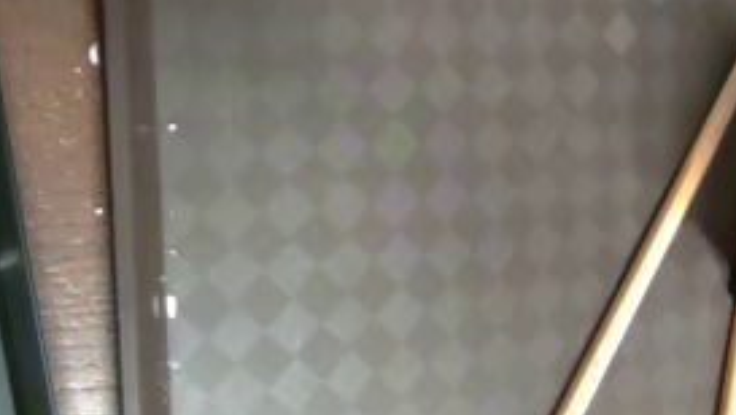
1. camera to pixel column 211, row 384 longer than camera to pixel column 659, row 313?
no
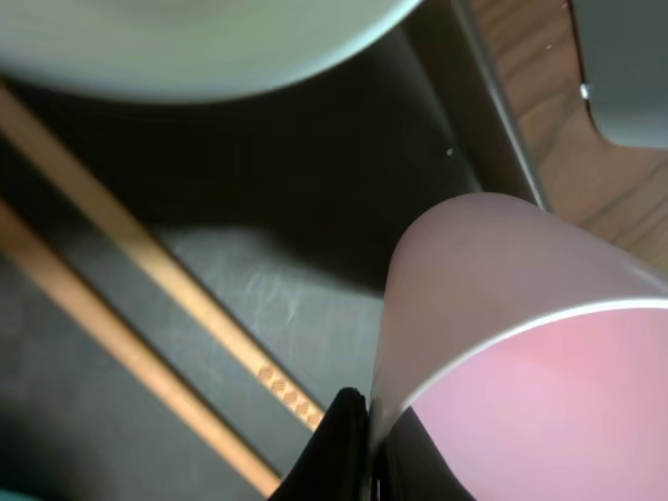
2. camera to pixel column 84, row 226 longer than camera to pixel column 291, row 277?
no
